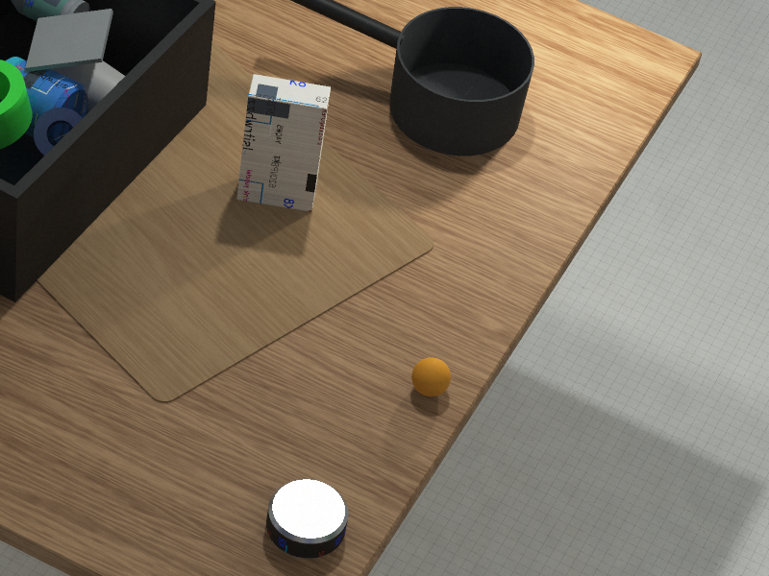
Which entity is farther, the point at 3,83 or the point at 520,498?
the point at 520,498

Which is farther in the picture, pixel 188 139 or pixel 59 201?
pixel 188 139

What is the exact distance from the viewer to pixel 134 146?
291.8cm

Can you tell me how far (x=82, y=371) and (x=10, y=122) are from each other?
0.979 ft

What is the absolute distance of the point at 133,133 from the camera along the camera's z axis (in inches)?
114.11

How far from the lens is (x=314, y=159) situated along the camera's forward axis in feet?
9.51

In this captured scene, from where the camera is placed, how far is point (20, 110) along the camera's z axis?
9.279 feet

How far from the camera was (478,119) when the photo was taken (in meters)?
3.02

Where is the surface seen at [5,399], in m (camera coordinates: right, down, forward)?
(-0.414, 0.122, 2.724)

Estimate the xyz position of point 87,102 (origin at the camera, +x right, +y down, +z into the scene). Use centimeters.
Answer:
(-35.3, -22.1, 296.6)

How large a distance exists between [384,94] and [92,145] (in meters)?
0.46

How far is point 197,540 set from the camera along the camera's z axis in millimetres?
2630

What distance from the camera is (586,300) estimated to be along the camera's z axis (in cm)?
400.3

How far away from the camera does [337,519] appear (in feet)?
8.62

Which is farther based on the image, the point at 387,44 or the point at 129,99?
the point at 387,44

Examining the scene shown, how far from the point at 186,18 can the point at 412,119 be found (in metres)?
0.32

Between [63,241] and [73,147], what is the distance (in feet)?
0.47

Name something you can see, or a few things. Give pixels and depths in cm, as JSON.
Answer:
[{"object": "pot", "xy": [451, 75], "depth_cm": 315.3}, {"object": "ball", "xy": [431, 376], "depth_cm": 276.8}]
